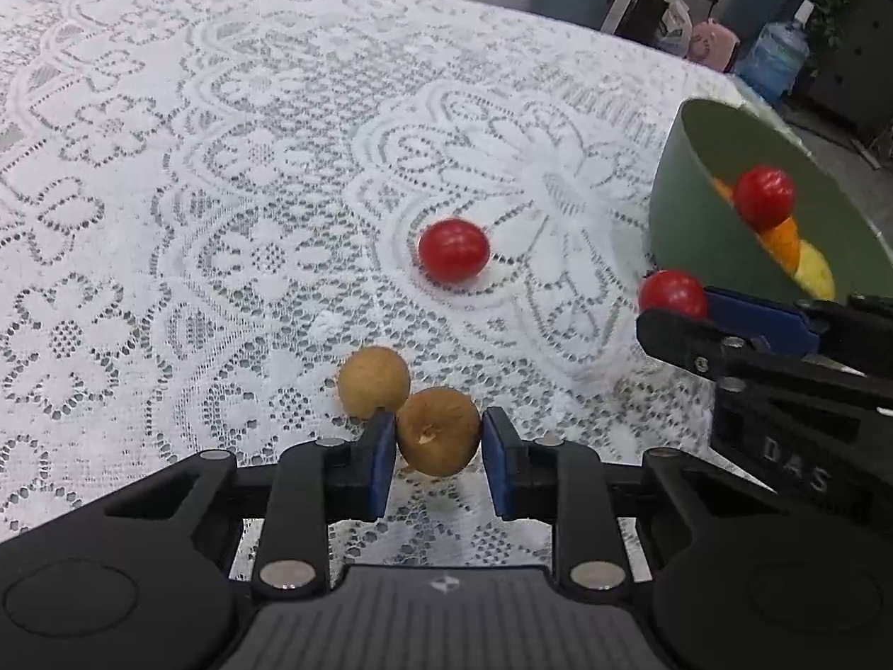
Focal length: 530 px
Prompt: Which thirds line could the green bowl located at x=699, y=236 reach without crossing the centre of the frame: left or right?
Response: Right.

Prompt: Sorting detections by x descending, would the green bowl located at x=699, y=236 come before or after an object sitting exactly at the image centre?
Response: Before.

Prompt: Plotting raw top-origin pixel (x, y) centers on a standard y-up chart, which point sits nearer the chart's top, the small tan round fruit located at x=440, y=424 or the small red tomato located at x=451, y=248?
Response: The small tan round fruit.

